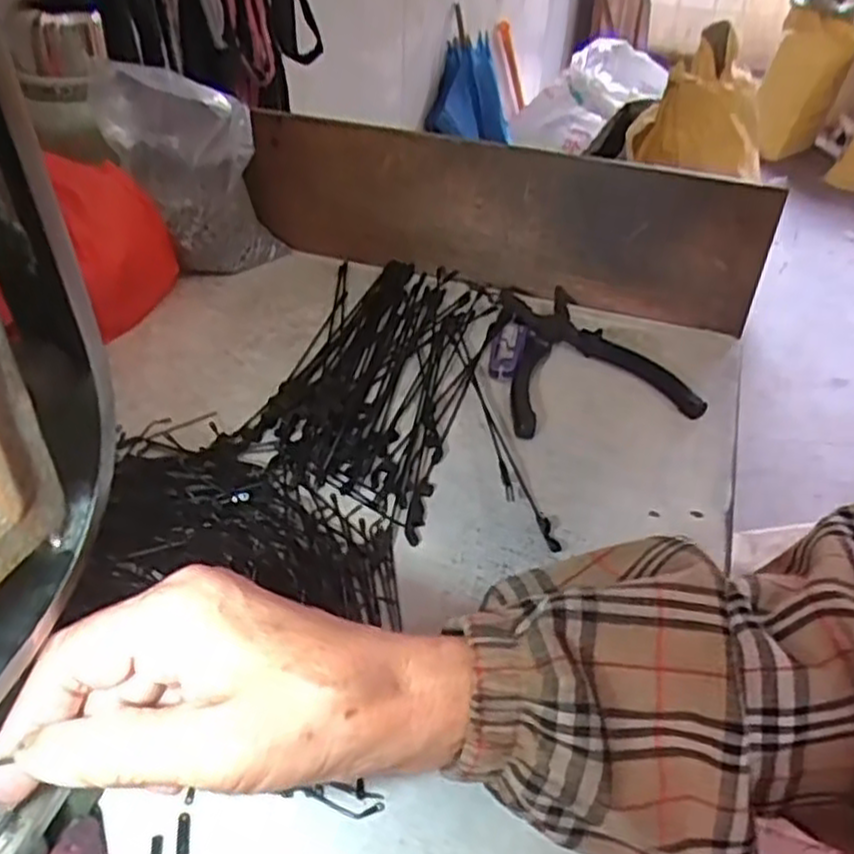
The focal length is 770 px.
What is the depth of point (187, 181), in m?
0.55
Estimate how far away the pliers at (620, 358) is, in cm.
54.2
